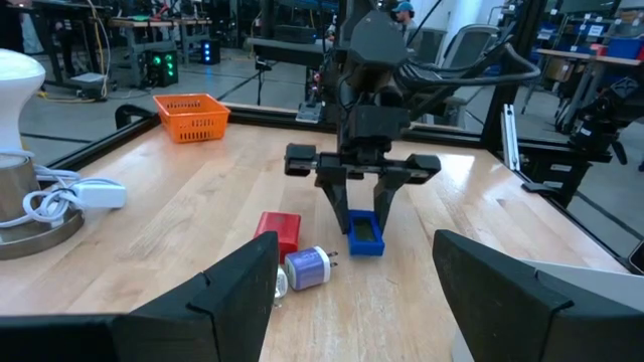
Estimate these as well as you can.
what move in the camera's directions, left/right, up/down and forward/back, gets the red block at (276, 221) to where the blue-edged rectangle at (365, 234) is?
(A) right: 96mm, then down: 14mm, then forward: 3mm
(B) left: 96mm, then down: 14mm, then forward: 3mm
(A)
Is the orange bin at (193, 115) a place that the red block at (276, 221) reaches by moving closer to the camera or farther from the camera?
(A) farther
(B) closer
(A)
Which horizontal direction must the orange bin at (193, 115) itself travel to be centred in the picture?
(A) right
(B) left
(A)
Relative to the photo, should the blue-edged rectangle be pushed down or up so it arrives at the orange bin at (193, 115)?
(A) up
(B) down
(A)
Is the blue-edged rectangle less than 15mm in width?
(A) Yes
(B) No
(B)
